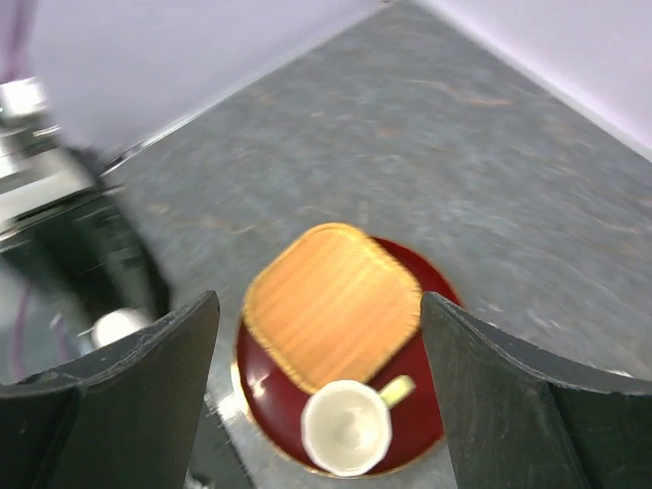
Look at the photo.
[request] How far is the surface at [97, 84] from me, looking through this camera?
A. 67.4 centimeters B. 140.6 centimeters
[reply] A.
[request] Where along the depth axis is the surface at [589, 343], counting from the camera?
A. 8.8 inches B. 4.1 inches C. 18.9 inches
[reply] C.
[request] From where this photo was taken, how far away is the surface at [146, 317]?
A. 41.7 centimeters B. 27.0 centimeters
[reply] B.
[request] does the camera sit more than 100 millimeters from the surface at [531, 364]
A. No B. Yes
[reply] A.
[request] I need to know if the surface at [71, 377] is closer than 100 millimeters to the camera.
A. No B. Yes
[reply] B.
